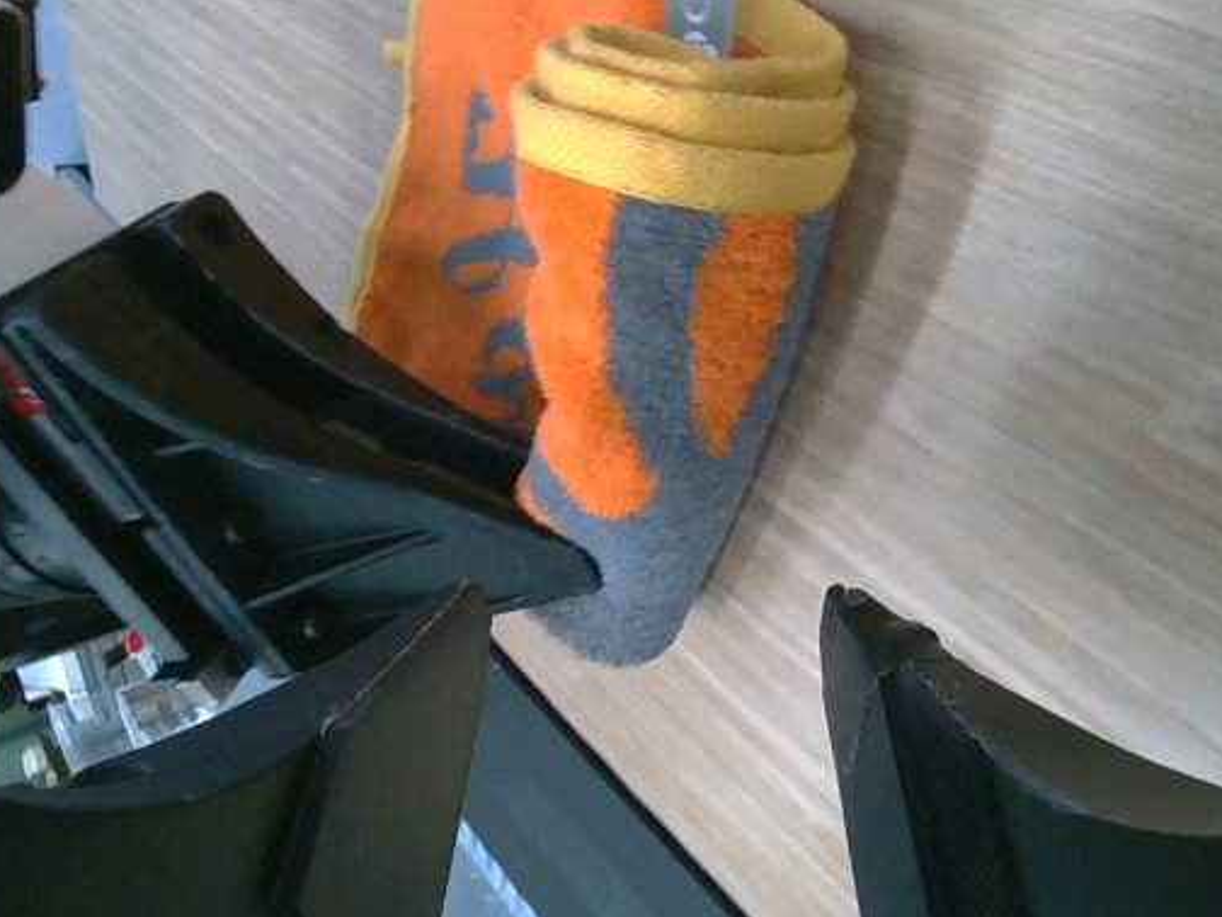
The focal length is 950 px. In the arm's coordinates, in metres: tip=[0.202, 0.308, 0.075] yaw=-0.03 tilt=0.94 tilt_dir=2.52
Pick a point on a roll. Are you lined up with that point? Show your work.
Roll: pixel (677, 328)
Spot straight below the gripper: (880, 511)
Offset right in the image ≈ -0.019 m
Offset up in the image ≈ 0.038 m
Image right, in the arm's axes = (cos(yaw), sin(yaw)) = (cos(-0.03), sin(-0.03)) = (1.000, -0.030)
Image up, in the arm's axes = (-sin(yaw), cos(yaw)) = (0.030, 1.000)
Move = offset right × image right + offset up × image up = -0.019 × (1.000, -0.030) + 0.038 × (0.030, 1.000) = (-0.018, 0.039) m
Goal = tip + move = (0.202, 0.308) + (-0.018, 0.039) = (0.184, 0.347) m
Length of the move = √((-0.018)² + 0.039²) = 0.043 m
Lined up (within 0.02 m)? 0.043 ≥ 0.02, so no
